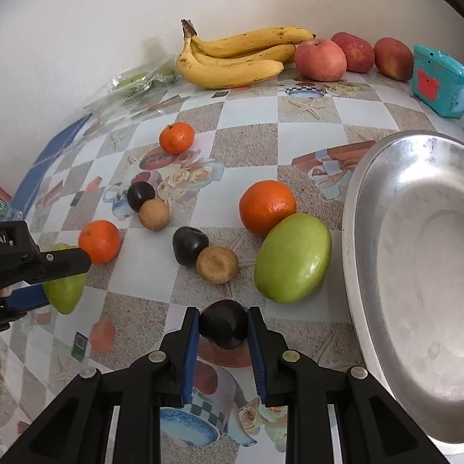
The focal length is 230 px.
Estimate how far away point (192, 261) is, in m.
0.148
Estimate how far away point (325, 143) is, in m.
0.167
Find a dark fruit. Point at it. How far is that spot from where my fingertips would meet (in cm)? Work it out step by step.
Where the fingertips would meet: at (222, 318), depth ≈ 12.9 cm
Dark fruit: at (189, 240), depth ≈ 14.5 cm
Ahead = object depth − fingertip depth = 14.5 − 12.9 = 1.6 cm
Right of the fingertips ≈ -2.1 cm
Down from the fingertips ≈ -4.6 cm
Straight-line distance = √(ahead² + right² + down²) = √(1.6² + (-2.1)² + (-4.6)²) = 5.3 cm
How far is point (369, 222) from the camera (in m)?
0.118
